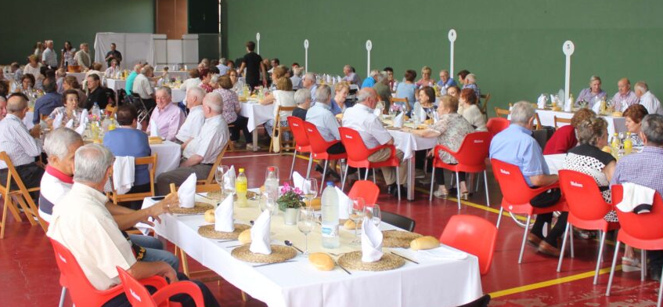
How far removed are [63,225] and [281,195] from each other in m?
1.21

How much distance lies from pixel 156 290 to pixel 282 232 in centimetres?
69

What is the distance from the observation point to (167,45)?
23.3m

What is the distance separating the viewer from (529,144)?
19.1ft

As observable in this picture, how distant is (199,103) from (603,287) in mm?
4414

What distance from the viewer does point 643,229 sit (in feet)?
15.2

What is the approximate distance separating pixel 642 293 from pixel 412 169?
3.14 meters

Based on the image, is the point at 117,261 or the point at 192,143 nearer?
the point at 117,261

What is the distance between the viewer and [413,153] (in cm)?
769

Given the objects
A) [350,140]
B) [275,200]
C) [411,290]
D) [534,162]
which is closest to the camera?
[411,290]

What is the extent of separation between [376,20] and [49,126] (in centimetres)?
1046

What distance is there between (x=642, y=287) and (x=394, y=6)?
12.2 metres

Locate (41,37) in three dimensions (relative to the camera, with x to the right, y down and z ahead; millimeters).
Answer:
(-9593, -3850, 23934)

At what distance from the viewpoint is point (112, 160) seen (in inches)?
139

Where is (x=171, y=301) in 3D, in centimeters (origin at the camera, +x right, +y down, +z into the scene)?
(-73, 67, 331)

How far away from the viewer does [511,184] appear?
5.67 meters

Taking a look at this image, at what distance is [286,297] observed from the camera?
2.82 m

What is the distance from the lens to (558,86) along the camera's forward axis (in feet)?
42.6

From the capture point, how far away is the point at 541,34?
1318 cm

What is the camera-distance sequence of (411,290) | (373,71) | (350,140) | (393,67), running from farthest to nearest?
(393,67) > (373,71) > (350,140) > (411,290)

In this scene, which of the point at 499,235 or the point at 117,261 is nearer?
the point at 117,261

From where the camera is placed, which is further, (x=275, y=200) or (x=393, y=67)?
(x=393, y=67)

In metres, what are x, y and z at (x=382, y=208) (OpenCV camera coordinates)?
(0.52, 0.57, 7.50)
